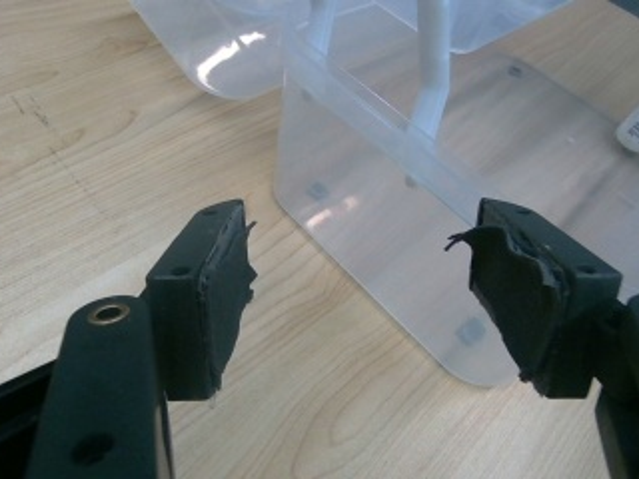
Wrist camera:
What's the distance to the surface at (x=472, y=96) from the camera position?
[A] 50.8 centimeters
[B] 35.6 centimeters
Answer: [B]
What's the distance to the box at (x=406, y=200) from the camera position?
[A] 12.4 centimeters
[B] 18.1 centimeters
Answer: [B]
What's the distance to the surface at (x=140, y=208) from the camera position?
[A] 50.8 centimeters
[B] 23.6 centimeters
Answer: [B]
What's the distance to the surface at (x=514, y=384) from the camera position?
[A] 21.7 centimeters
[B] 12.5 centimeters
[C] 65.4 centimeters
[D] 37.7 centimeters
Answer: [A]
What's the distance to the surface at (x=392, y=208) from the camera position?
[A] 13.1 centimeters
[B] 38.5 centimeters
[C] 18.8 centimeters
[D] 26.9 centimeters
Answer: [C]
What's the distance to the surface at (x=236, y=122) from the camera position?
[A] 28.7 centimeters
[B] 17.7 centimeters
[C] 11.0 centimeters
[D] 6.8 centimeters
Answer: [A]
